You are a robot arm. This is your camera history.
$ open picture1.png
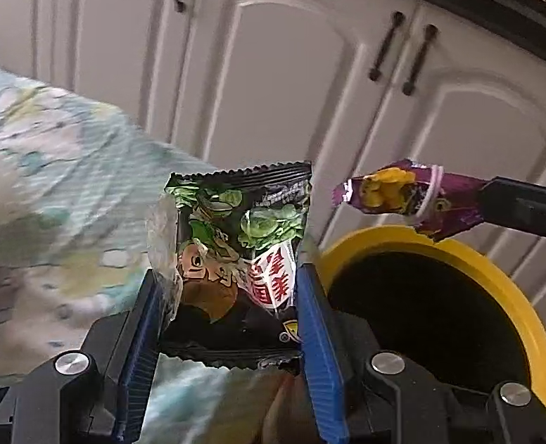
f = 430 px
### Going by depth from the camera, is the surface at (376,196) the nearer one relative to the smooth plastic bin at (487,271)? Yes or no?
yes

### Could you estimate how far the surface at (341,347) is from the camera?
3.5 inches

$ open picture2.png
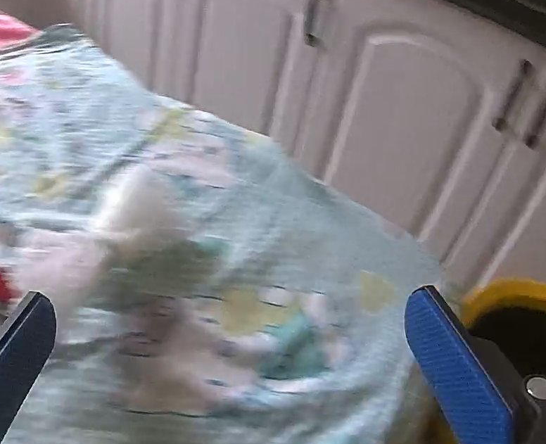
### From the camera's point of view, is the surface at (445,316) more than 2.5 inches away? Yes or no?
yes

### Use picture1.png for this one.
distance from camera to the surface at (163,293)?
4.2 inches

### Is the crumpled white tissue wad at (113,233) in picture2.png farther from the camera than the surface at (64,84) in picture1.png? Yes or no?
no

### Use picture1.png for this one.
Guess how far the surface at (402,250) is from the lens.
17.5 inches

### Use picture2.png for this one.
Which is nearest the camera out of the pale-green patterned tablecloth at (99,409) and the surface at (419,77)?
the pale-green patterned tablecloth at (99,409)

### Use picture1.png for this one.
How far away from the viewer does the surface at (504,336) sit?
16.4 inches

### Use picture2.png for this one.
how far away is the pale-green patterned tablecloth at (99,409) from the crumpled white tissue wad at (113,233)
3.7 inches

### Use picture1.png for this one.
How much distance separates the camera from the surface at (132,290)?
9.7 inches

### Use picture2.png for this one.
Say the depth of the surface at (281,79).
34.6 inches

